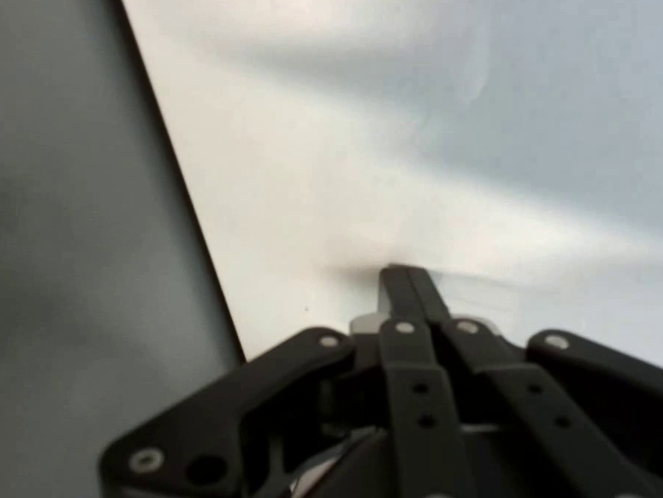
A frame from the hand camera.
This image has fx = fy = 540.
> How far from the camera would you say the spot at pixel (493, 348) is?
0.12 metres
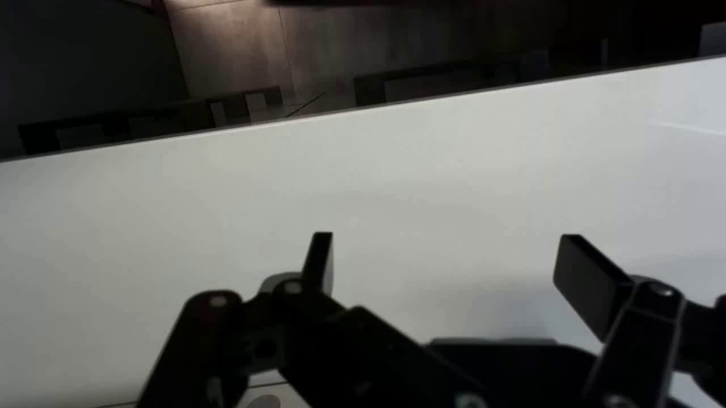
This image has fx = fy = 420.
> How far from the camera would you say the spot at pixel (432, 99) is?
0.36 metres
